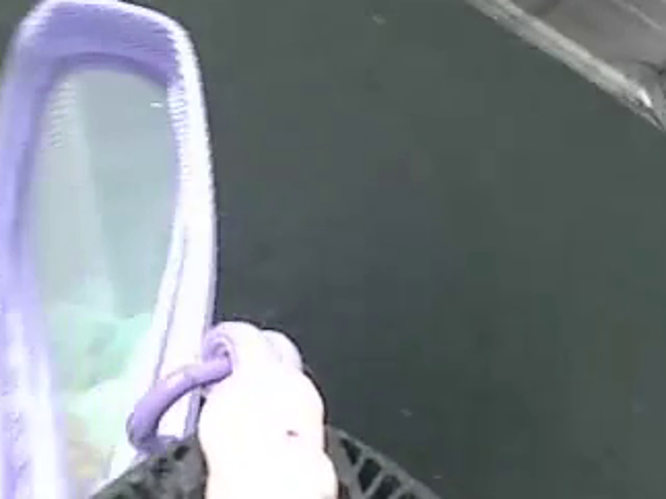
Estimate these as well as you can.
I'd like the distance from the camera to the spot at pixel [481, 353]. Approximately 39.4 centimeters.
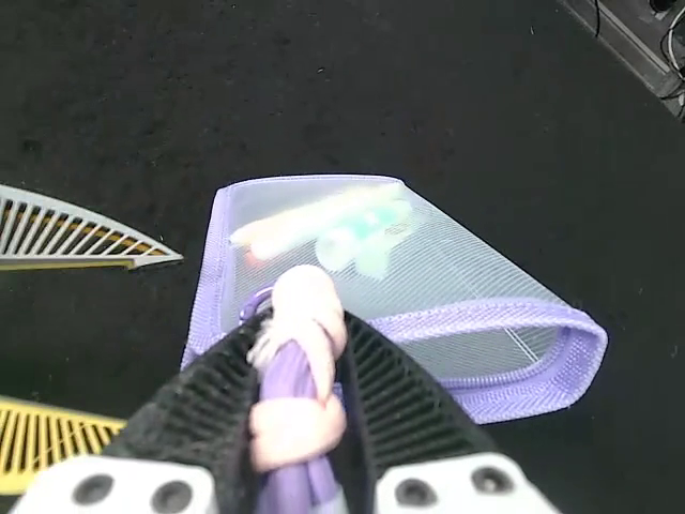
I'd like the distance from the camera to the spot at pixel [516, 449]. Approximately 31.0 centimeters.
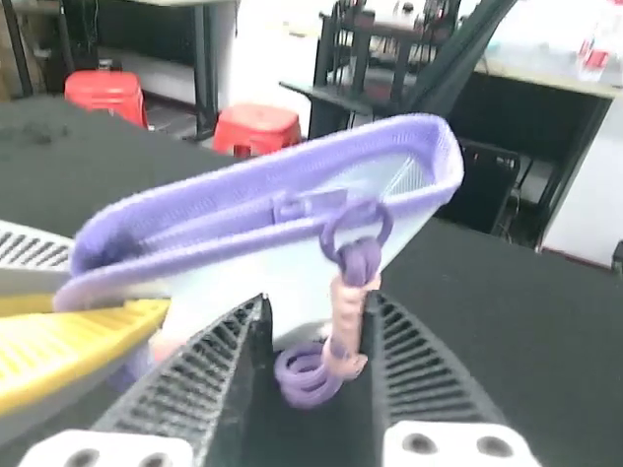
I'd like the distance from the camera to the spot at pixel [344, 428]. Approximately 25.2 centimeters.
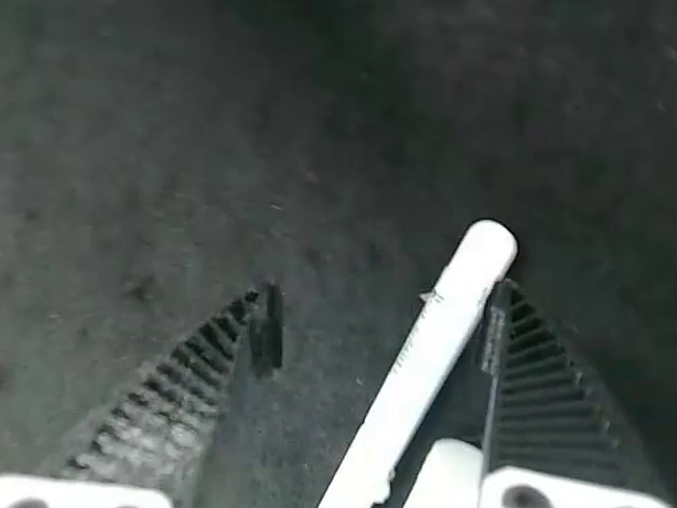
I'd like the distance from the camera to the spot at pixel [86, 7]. Approximately 21.8 centimeters.
